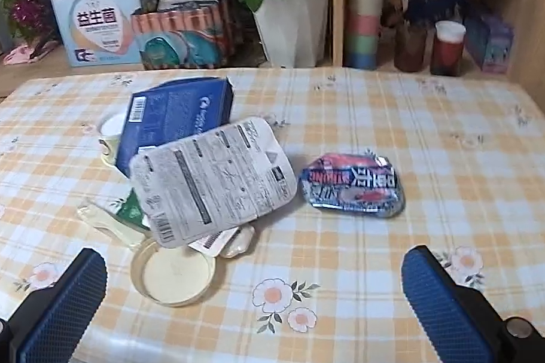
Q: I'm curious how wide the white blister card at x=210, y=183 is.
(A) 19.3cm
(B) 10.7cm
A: B
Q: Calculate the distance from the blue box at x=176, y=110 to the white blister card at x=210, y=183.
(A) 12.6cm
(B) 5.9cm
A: A
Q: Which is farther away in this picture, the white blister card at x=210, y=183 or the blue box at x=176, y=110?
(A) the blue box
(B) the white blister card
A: A
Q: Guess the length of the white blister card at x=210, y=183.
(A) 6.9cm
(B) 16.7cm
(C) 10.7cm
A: B
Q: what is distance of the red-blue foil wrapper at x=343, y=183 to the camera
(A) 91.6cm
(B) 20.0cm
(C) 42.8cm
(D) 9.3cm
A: C
